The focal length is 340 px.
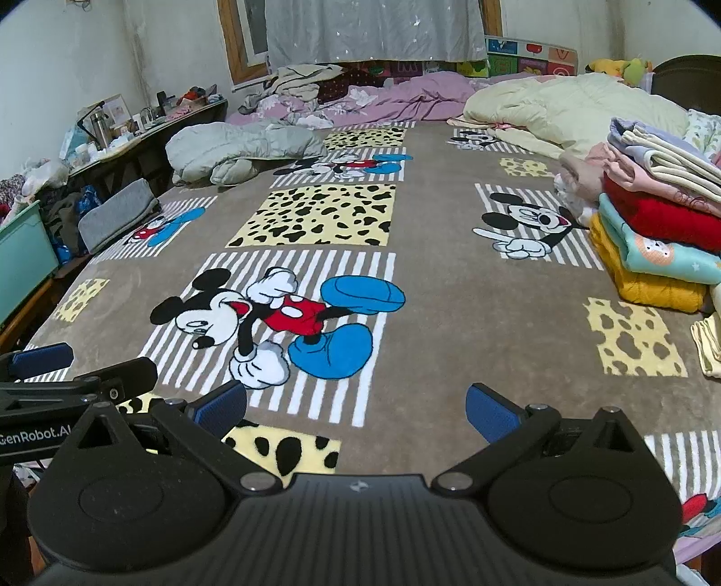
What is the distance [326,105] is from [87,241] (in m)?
1.100

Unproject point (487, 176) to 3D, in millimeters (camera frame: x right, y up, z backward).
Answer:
(308, 298, -701)

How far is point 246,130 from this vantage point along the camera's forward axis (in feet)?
3.060

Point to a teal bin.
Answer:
(22, 261)

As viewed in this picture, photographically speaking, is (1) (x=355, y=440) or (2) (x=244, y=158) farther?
(2) (x=244, y=158)

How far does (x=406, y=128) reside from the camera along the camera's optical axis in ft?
3.665

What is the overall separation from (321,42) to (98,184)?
4.316ft

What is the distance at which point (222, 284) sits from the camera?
0.503 metres

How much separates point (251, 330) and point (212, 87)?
1966mm

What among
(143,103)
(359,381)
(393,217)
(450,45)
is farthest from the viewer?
(143,103)

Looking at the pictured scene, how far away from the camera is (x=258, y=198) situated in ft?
2.531

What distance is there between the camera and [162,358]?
1.298 feet

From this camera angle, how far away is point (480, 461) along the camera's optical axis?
0.202 ft

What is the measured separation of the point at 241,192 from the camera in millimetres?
819

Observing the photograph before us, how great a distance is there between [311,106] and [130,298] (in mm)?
1187

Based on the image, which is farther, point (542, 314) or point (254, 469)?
point (542, 314)

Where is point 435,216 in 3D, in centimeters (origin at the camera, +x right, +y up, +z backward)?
(14.4, 15.7, -57.8)

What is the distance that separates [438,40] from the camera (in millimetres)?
1237
